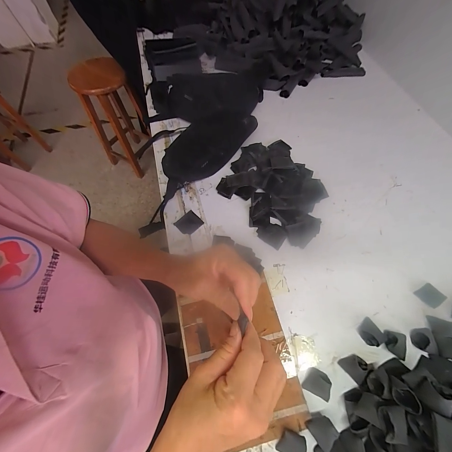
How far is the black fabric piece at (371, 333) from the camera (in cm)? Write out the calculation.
Opposite edges: (361, 322), (381, 344)
True size ≈ 5.5 cm
Apparent size = √((381 − 361)² + (344 − 322)²) = 30 px
Focal length ≈ 210 px
Distance from the camera = focal length × true size / apparent size = 210 × 5.5 / 30 = 38.5 cm
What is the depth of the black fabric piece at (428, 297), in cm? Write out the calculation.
Opposite edges: (420, 288), (440, 304)
True size ≈ 5.3 cm
Apparent size = √((440 − 420)² + (304 − 288)²) = 26 px
Distance from the camera = focal length × true size / apparent size = 210 × 5.3 / 26 = 42.8 cm
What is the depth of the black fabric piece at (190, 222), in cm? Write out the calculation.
Opposite edges: (180, 232), (198, 216)
True size ≈ 5.6 cm
Apparent size = √((198 − 180)² + (232 − 216)²) = 24 px
Distance from the camera = focal length × true size / apparent size = 210 × 5.6 / 24 = 49.0 cm
